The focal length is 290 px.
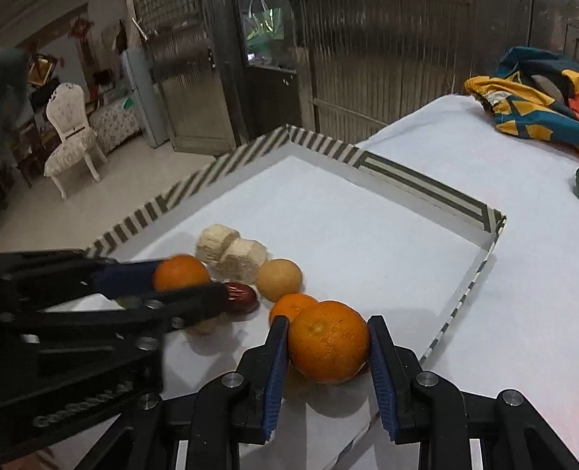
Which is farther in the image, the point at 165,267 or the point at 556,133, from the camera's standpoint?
the point at 556,133

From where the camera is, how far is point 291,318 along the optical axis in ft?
0.460

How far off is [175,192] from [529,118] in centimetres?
44.5

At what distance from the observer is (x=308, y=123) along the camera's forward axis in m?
1.155

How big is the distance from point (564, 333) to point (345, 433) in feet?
0.529

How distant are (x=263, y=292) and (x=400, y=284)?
0.285 ft

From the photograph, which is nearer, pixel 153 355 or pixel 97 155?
pixel 153 355

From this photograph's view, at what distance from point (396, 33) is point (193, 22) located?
141.6 centimetres

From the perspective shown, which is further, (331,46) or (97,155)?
(97,155)

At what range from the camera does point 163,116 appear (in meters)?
2.159

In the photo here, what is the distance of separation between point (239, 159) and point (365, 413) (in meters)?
0.233

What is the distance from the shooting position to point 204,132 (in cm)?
200.4

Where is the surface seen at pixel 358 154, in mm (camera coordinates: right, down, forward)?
(58, -70, 237)

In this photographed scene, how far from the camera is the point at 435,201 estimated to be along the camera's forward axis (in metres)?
0.197

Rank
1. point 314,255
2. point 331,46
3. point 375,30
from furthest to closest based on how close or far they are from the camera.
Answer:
point 331,46
point 375,30
point 314,255

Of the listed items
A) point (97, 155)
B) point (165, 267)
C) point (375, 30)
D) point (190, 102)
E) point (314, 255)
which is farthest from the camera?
point (97, 155)

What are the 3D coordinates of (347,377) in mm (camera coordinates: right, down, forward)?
(21, 55, 100)

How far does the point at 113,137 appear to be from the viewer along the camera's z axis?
2607 mm

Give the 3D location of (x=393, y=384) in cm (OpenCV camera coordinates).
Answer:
(2.9, 4.4, 7.2)

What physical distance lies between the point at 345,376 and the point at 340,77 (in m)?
0.979

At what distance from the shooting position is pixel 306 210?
0.780ft

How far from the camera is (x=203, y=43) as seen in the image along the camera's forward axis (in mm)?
1451

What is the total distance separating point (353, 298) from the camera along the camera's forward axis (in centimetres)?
17.2
